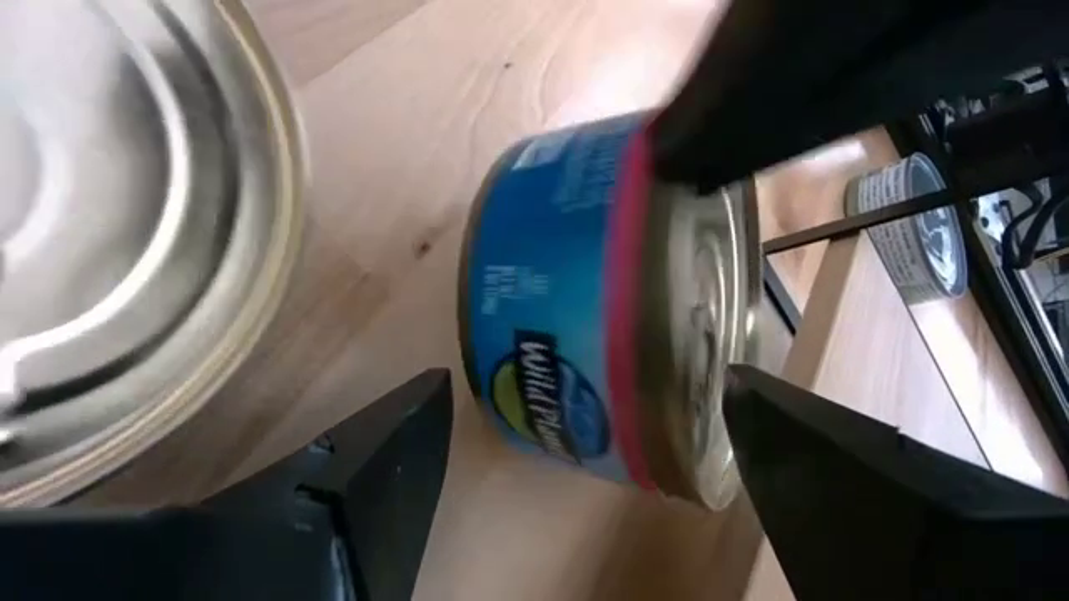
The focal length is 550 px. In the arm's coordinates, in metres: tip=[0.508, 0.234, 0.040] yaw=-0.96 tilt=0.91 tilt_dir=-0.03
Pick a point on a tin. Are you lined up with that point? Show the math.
Tin: at (610, 266)
Going straight down, the gripper lands at: (581, 392)
Offset right in the image: about -0.013 m, ignoring height (the point only appears right of the landing spot because of the viewpoint)
Offset up in the image: about 0.016 m
Image right, in the arm's axes = (cos(yaw), sin(yaw)) = (cos(-0.96), sin(-0.96)) = (0.574, -0.819)
Image up, in the arm's axes = (-sin(yaw), cos(yaw)) = (0.819, 0.574)
Move = offset right * image right + offset up * image up = -0.013 * (0.574, -0.819) + 0.016 * (0.819, 0.574) = (0.006, 0.020) m
Target = tip + move = (0.508, 0.234) + (0.006, 0.020) = (0.514, 0.254) m
Distance to move = sqrt(0.006^2 + 0.020^2) = 0.021 m
Lined up (within 0.02 m)? 0.021 >= 0.02, so no
